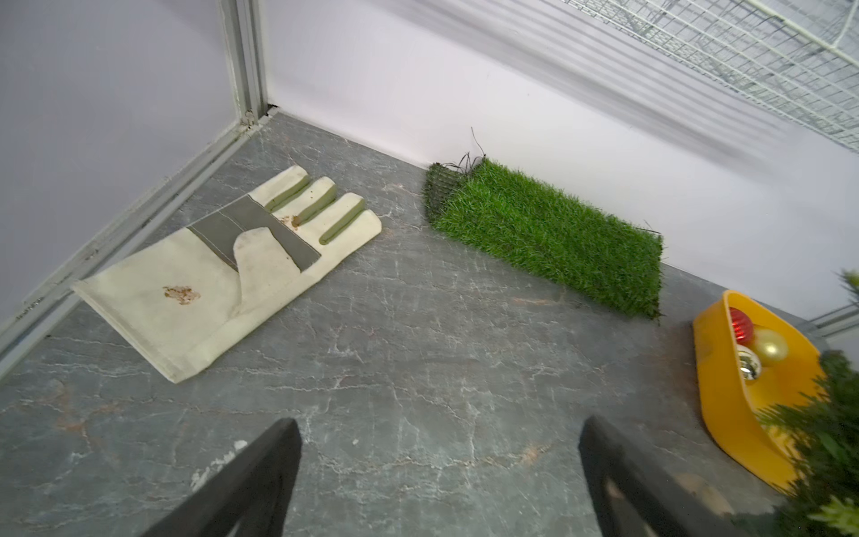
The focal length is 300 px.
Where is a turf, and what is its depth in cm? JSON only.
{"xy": [493, 209], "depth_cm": 40.8}
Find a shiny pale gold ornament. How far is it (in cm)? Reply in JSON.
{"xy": [771, 347], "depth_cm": 46.0}
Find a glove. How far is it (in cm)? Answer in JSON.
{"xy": [186, 295], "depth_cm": 27.4}
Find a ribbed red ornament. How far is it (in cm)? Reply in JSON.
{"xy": [744, 327], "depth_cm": 46.2}
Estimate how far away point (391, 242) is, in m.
0.391
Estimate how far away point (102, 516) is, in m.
0.191
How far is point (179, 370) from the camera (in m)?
0.239
